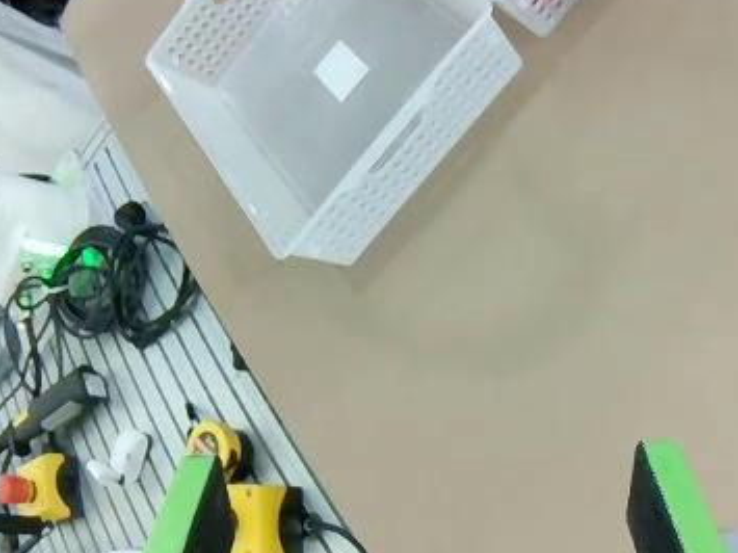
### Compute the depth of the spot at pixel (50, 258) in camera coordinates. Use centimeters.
95.8

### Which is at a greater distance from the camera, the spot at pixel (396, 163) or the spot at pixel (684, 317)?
spot at pixel (396, 163)

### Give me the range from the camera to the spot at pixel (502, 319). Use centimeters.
47.0

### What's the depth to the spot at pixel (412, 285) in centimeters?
51.6

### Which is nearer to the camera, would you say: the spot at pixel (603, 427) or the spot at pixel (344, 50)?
spot at pixel (603, 427)

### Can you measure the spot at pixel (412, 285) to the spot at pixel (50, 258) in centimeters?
63.7

